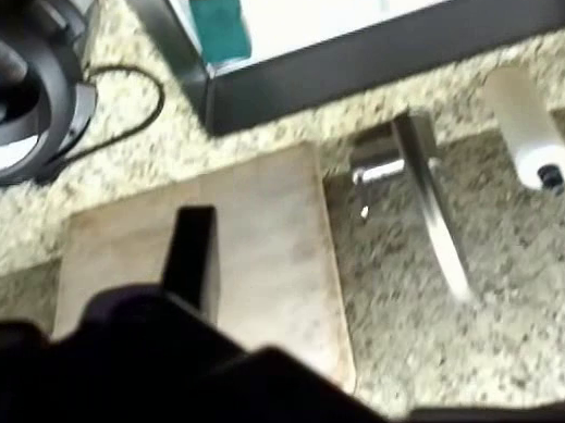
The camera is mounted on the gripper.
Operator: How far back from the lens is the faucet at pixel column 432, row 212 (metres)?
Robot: 0.758 metres
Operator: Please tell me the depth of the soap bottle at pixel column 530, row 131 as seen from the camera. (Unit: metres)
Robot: 0.965 metres
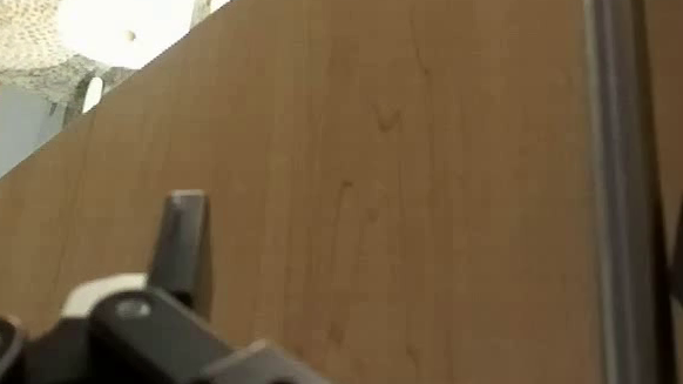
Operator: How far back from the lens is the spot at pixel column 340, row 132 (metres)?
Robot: 0.290 metres
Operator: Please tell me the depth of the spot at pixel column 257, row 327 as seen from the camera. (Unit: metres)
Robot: 0.294 metres
